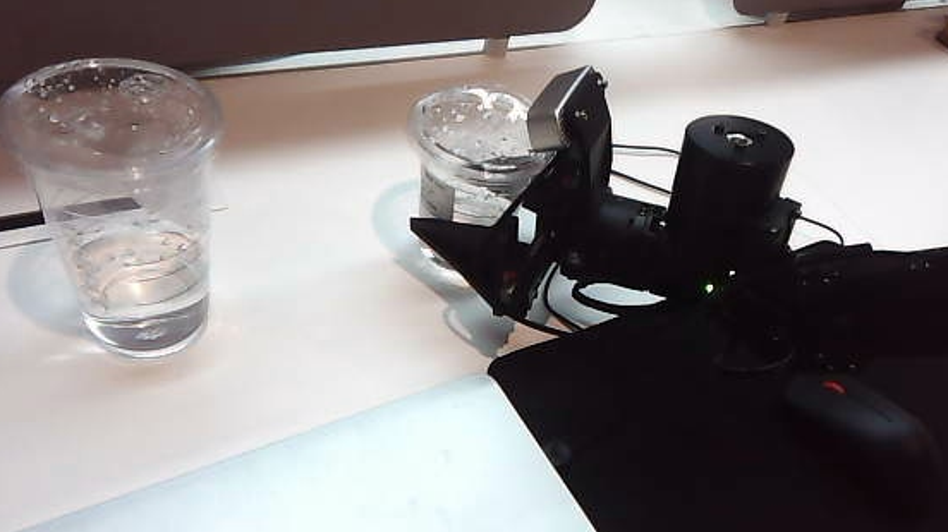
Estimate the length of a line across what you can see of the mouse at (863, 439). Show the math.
Actual size ~ 5.7 cm
Edges: (840, 469), (893, 401)
Size in pixels = sqrt((893 - 840)**2 + (469 - 401)**2) = 86 px
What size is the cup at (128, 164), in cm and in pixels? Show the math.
Actual size ~ 15.4 cm
Edges: (79, 60), (203, 324)
Size in pixels = sqrt((203 - 79)**2 + (324 - 60)**2) = 292 px
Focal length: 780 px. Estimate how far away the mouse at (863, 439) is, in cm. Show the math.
Distance = focal length * actual size / size in pixels = 780 * 5.7 / 86 = 51.7 cm
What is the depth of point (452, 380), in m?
0.489
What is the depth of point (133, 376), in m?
0.441
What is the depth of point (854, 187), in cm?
75.1
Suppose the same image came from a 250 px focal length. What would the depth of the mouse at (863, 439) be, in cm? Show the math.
Distance = focal length * actual size / size in pixels = 250 * 5.7 / 86 = 16.6 cm
